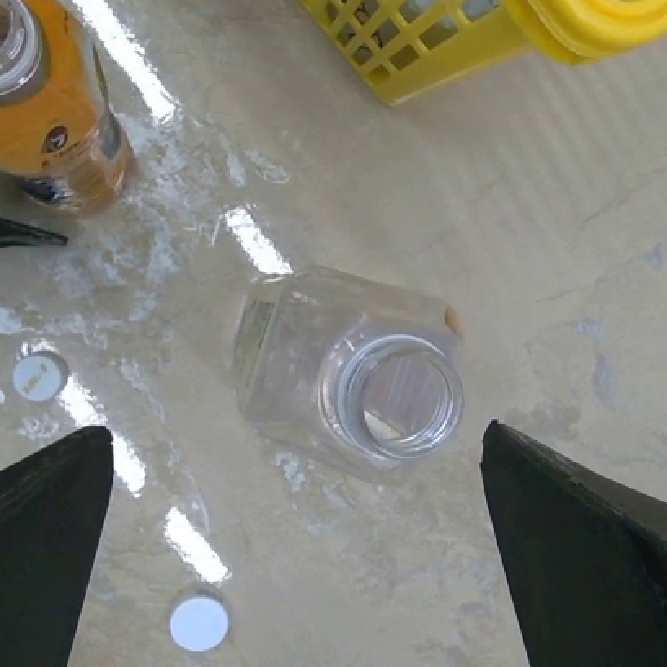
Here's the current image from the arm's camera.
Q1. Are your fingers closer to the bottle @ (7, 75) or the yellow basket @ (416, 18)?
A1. Nearer: the bottle

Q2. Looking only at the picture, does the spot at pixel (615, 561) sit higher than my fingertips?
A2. No

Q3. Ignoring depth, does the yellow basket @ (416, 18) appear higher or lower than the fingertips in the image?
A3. Higher

